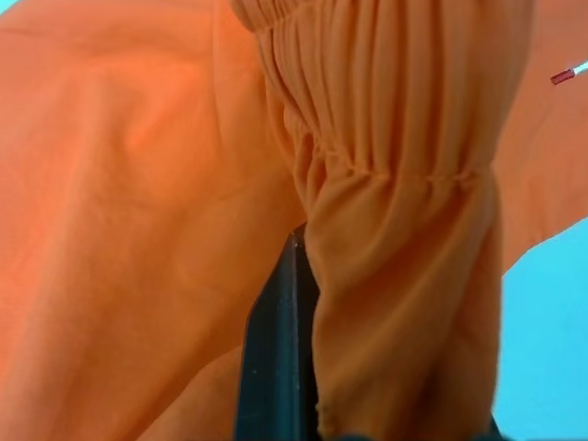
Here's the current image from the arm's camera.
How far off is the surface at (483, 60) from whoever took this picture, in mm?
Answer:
68 mm
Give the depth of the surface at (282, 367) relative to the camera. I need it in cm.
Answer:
6.5 cm
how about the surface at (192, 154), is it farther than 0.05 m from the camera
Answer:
yes
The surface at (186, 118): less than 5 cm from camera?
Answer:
no
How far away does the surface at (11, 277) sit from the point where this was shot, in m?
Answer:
0.099 m
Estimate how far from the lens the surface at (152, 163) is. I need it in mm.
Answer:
104 mm
